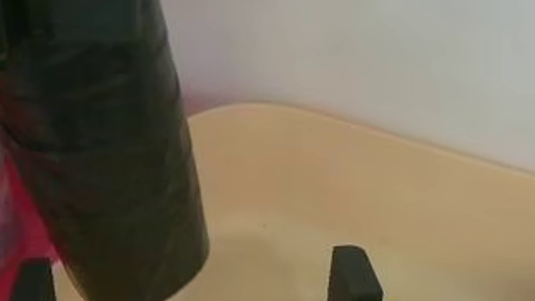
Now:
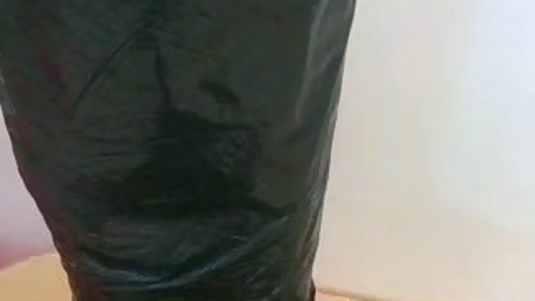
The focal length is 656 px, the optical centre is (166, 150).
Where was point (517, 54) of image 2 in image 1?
out of view
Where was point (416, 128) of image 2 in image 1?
out of view
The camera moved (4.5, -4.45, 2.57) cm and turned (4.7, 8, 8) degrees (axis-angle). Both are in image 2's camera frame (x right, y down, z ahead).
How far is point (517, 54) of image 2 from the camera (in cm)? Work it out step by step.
Match in image 1: out of view, so can't triangulate
Depth by eye ≈ 17.9 cm
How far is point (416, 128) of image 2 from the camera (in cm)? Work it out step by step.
Match in image 1: out of view, so can't triangulate
Depth by eye ≈ 20.5 cm
